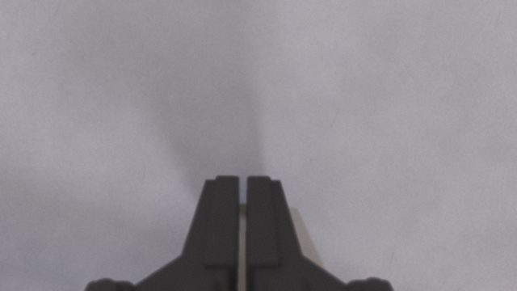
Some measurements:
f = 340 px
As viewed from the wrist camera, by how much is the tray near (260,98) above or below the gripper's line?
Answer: 1.0 in up
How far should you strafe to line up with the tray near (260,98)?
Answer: 0.2 in right
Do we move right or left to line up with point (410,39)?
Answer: Right
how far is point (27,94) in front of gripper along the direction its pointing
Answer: About 0.6 in
